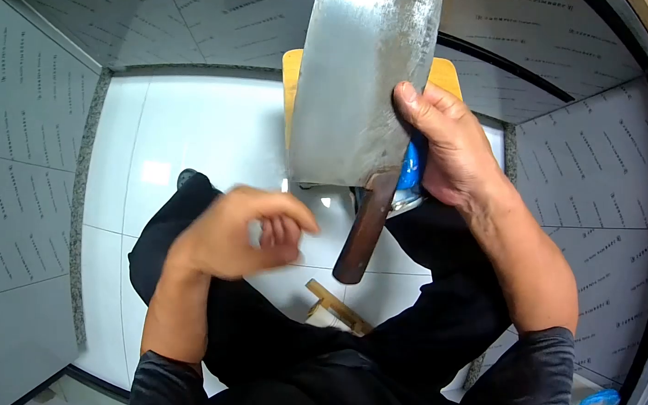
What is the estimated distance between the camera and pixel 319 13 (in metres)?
0.17

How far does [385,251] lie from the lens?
2.997 feet

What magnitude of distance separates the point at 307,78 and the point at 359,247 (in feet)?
0.52

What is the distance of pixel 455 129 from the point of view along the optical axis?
7.91 inches

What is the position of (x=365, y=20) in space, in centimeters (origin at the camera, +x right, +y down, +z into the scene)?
(3.3, -13.8, 18.3)

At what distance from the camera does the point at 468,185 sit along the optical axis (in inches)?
8.73

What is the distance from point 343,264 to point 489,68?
2.135 feet

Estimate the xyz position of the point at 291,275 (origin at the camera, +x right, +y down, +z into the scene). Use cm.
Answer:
(-10.0, 22.4, 84.9)

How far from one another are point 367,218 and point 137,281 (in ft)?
1.19

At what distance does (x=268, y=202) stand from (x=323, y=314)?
433 mm

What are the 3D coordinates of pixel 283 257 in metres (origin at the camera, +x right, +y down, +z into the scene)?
(-0.036, 0.049, 0.249)

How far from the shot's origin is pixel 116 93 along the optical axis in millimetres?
814

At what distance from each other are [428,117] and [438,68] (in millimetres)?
398

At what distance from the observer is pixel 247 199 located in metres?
0.24

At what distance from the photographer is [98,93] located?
0.77 m

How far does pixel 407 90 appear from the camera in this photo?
206 mm

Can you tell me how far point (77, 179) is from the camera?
76.6cm
